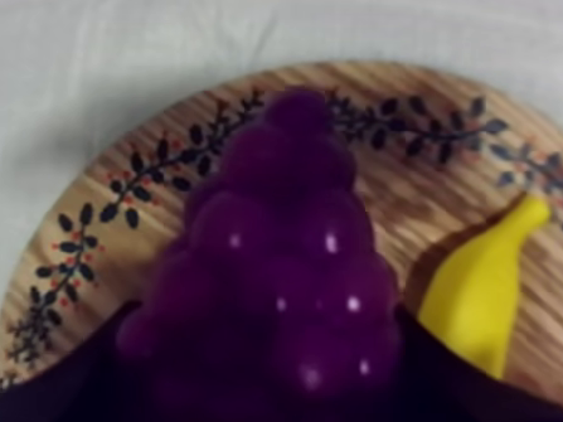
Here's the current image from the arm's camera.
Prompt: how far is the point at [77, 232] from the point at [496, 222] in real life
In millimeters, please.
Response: roughly 156 millimeters

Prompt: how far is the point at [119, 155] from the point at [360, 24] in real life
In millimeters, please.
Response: roughly 106 millimeters

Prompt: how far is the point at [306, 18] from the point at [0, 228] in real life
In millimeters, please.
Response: roughly 159 millimeters

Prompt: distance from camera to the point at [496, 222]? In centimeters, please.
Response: I'd estimate 16.2 centimeters.

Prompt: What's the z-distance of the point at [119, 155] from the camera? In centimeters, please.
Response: It's about 17.7 centimeters away.

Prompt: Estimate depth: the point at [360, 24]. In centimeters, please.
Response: It's about 18.0 centimeters away.

